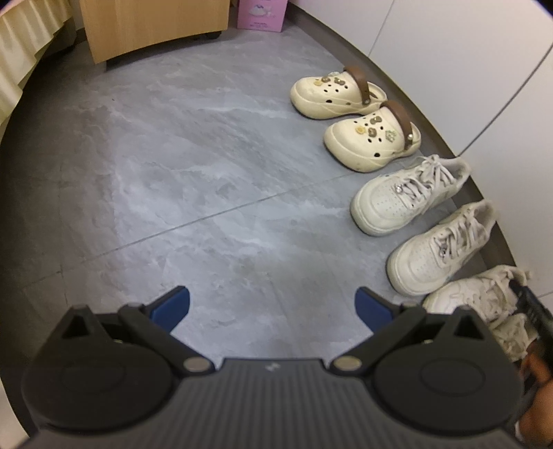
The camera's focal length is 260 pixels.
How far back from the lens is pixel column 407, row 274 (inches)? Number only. 14.2
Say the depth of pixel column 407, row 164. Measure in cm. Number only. 51.2
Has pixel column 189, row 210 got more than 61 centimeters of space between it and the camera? No.
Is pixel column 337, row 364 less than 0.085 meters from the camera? Yes.
